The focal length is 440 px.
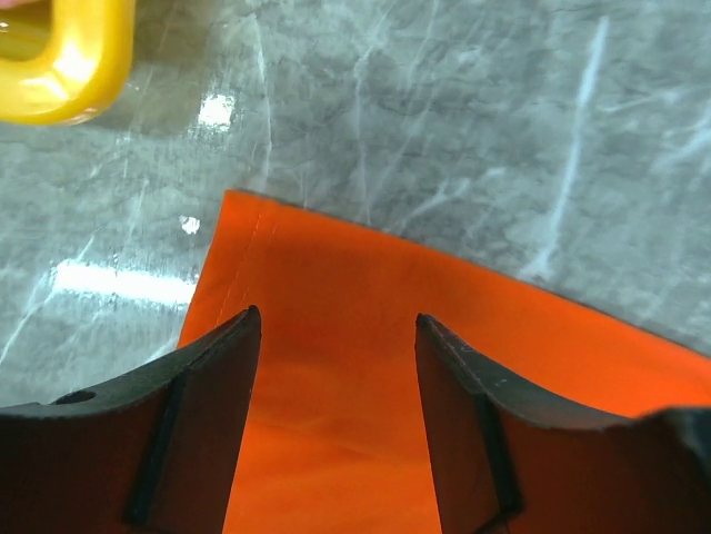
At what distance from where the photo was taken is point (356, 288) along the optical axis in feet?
0.57

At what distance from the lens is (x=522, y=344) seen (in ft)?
0.65

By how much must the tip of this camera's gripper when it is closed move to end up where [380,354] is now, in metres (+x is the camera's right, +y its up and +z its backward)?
(0.017, -0.018, -0.034)

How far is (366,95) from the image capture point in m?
0.16

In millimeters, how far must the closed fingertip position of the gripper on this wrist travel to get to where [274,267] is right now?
36

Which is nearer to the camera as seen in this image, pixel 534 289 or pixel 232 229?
pixel 232 229

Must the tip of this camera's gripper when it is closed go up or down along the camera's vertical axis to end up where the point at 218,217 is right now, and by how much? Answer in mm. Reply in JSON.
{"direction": "up", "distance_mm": 37}

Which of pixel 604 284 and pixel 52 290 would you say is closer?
pixel 52 290

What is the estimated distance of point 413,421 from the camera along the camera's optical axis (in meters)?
0.20

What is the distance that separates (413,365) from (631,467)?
151 mm

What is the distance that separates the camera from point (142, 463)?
70 millimetres

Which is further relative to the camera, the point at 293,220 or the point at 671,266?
the point at 671,266

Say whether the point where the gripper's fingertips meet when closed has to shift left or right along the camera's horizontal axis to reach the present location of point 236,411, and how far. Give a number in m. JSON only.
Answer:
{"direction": "left", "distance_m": 0.028}

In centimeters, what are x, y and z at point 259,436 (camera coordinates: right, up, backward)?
(-4.1, -7.2, -18.6)

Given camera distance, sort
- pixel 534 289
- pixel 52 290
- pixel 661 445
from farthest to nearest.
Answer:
1. pixel 534 289
2. pixel 52 290
3. pixel 661 445

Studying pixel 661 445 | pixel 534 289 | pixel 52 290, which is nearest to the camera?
pixel 661 445

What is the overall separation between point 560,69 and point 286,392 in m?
0.17

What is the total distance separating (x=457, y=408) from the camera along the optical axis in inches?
3.56

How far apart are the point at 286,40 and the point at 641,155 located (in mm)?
152

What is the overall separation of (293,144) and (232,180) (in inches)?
1.01

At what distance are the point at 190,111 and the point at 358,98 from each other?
5.9 centimetres

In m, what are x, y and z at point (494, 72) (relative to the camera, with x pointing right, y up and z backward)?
(0.053, 0.074, -0.162)

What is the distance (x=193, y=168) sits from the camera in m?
0.15

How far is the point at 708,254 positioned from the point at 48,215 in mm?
279

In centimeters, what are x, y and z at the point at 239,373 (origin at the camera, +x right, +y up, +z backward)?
(-3.3, -3.0, -12.6)

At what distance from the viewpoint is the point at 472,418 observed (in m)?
0.08

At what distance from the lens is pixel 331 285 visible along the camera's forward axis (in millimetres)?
172
